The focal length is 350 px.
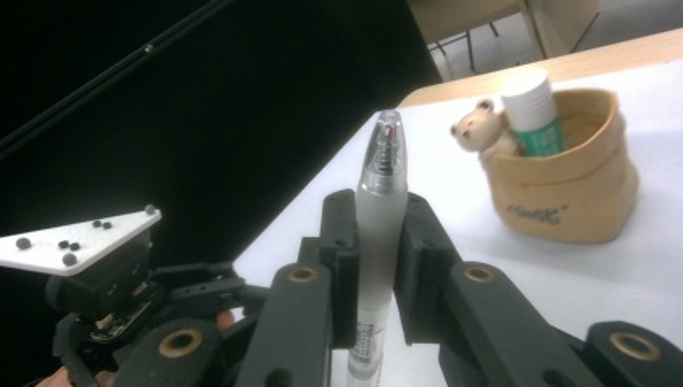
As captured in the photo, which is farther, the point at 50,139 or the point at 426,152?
the point at 50,139

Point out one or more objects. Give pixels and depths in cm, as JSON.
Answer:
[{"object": "glue stick", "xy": [532, 104], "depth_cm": 19.5}]

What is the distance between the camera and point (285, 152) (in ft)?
4.35

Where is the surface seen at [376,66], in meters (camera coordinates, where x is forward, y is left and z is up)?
(1.438, -0.145, 0.519)

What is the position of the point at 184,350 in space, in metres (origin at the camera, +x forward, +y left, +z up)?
(0.051, 0.023, -0.023)

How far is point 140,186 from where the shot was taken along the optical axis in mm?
1072

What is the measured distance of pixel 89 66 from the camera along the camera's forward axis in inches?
38.82

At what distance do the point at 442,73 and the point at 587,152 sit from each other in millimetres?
2400

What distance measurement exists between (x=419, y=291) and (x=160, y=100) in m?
1.21

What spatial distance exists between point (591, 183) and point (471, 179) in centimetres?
14.8

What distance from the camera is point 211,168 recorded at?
3.877 feet

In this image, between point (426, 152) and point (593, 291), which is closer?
point (593, 291)

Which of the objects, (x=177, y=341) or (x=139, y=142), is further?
(x=139, y=142)

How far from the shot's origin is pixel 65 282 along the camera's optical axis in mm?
186

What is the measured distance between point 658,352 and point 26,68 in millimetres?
1273

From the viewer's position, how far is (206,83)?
1.16 m

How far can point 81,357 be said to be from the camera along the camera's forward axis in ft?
0.63

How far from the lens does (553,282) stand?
21.7 centimetres
